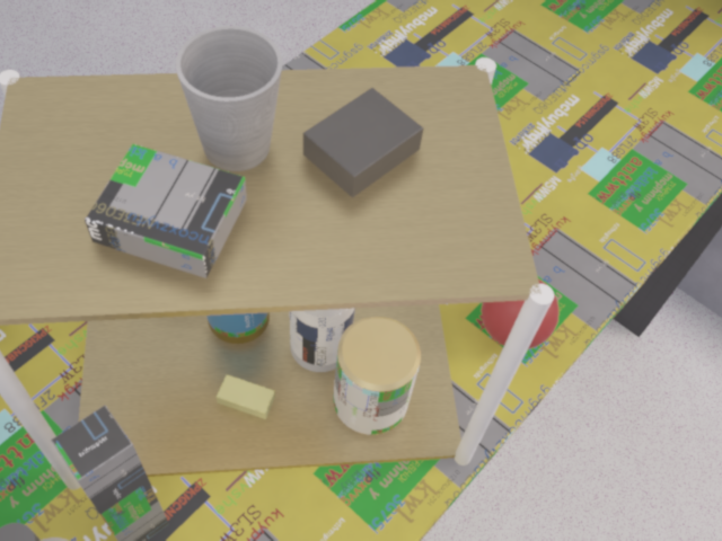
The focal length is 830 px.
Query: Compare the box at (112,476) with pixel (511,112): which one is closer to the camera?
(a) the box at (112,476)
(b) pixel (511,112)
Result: a
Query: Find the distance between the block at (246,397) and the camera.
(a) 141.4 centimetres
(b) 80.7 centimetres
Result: b
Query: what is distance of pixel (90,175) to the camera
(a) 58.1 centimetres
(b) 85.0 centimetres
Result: a
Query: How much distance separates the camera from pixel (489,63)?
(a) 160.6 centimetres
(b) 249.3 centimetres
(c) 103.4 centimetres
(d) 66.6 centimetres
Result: d
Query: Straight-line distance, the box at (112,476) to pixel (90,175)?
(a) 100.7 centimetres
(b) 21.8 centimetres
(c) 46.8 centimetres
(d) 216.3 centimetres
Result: b
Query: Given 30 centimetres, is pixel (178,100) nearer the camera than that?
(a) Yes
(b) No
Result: b
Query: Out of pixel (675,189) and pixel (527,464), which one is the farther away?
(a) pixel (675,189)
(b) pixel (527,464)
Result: b
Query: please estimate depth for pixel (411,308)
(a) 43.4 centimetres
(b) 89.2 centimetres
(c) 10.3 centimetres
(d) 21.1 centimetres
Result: b
